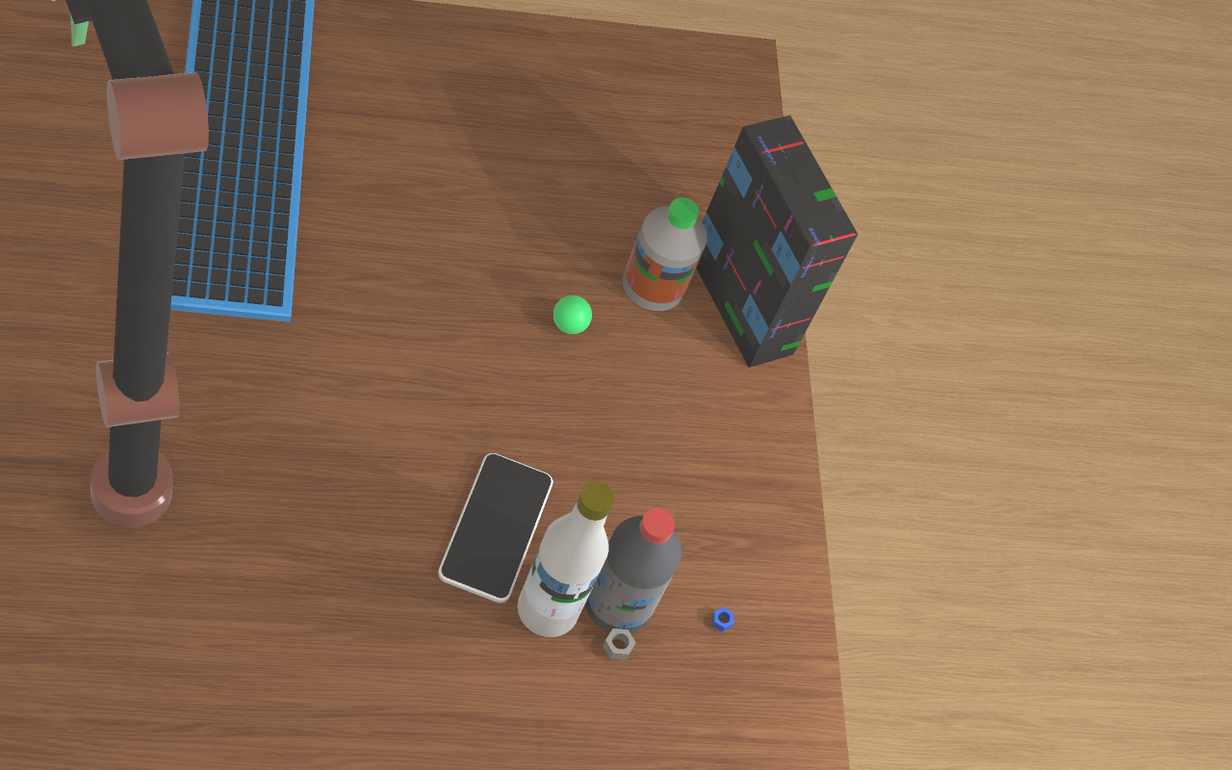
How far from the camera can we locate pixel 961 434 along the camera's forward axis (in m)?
3.425

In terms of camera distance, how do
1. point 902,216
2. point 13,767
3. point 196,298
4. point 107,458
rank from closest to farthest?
1. point 13,767
2. point 107,458
3. point 196,298
4. point 902,216

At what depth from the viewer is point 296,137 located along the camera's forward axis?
91.09 inches

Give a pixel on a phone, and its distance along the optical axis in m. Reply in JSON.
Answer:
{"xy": [496, 527], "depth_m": 2.133}

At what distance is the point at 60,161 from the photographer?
2.252 m

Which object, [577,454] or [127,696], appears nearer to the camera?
[127,696]

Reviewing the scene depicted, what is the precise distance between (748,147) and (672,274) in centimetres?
16.4

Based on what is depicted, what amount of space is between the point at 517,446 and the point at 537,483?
5.0 centimetres

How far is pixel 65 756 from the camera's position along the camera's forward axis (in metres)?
1.936

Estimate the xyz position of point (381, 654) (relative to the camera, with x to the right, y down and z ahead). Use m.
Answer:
(-0.218, 0.251, 2.049)

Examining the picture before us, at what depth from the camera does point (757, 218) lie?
2.198m

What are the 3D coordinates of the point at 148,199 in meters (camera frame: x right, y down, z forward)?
(-0.345, -0.137, 1.626)

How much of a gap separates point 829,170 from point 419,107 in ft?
4.520

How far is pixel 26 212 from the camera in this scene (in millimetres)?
2212

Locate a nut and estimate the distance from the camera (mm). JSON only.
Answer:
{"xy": [725, 614], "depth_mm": 2141}

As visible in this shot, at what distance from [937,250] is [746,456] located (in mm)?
1443

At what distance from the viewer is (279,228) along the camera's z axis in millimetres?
2250

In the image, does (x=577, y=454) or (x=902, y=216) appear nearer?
(x=577, y=454)

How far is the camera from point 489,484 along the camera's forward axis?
7.074 feet
